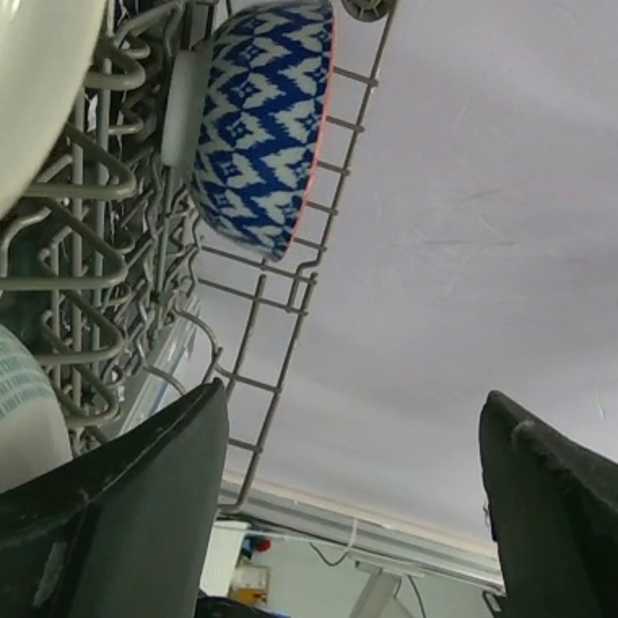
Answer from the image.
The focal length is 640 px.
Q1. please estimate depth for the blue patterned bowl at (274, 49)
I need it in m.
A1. 0.25 m.

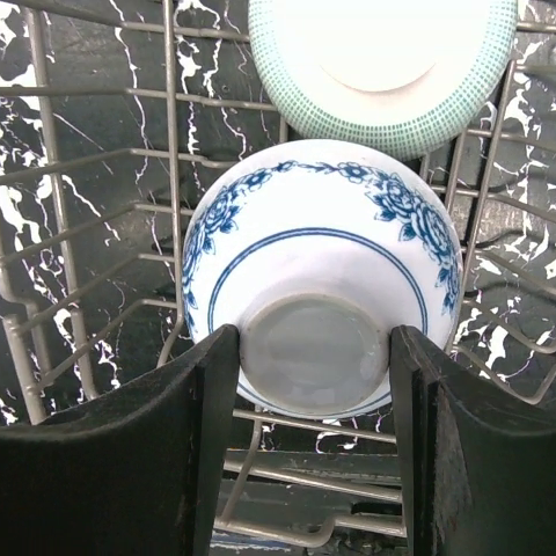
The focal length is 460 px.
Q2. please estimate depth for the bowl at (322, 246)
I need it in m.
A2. 0.14 m.

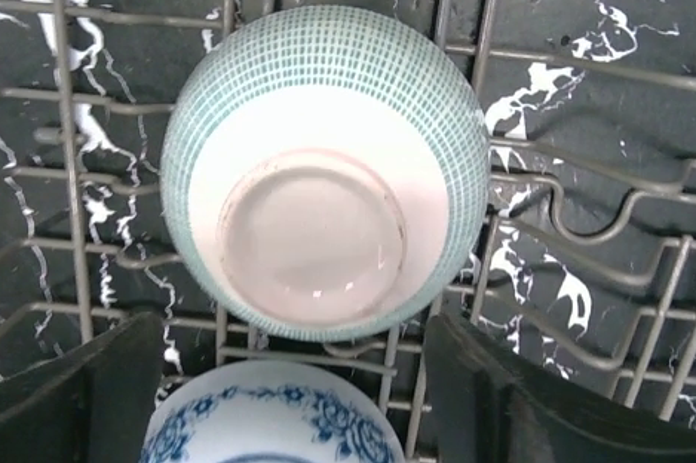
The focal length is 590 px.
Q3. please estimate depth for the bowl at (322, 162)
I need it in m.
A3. 0.14 m.

